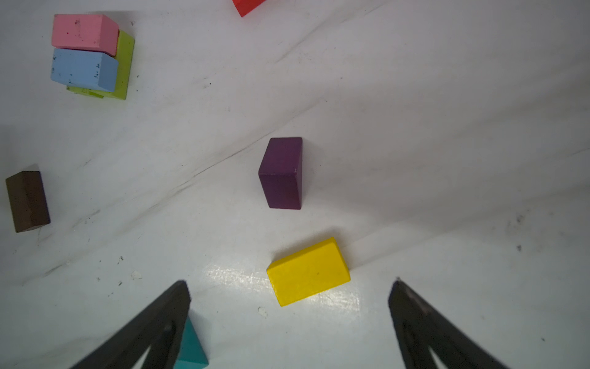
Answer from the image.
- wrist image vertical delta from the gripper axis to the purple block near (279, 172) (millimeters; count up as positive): +21
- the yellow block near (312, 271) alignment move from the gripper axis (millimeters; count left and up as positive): (-20, -47)
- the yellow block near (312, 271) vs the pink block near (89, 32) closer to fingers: yellow block
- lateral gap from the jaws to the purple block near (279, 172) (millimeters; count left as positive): +4
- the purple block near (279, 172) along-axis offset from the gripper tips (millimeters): 74
